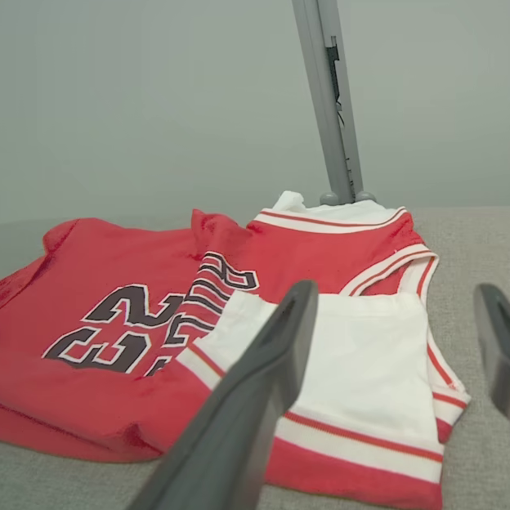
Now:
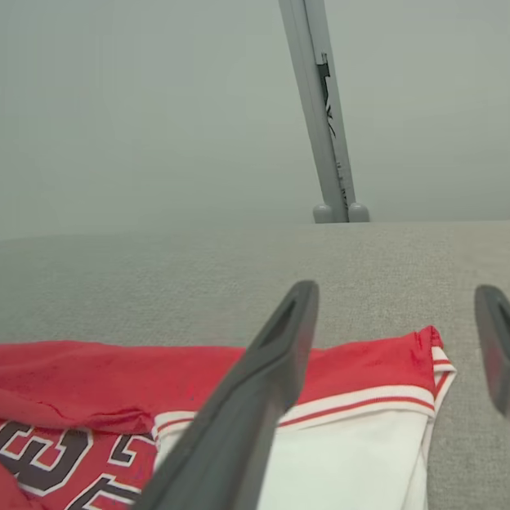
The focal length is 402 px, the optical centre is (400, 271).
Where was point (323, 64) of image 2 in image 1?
[332, 47]
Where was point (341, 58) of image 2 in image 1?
[351, 48]
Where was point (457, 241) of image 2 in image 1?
[469, 224]
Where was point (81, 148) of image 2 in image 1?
[87, 133]
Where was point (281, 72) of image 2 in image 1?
[290, 56]
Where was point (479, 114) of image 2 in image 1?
[491, 101]
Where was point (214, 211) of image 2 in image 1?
[220, 199]
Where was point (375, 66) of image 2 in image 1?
[386, 50]
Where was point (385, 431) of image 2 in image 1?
[395, 412]
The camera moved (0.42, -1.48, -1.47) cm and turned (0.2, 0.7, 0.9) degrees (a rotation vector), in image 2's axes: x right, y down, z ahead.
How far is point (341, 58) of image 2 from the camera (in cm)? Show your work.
In image 1: (351, 48)
Lens distortion: small
Without the rotation = (351, 48) rotated by (-0.2, -0.7, -0.9) degrees = (343, 50)
Shift in y = 50 - 58 = -8 px, too small to triangulate
Depth by eye: about 63.0 cm
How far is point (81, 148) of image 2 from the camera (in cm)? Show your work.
In image 1: (87, 133)
Lens distortion: too large to triangulate
Depth by eye: about 79.9 cm
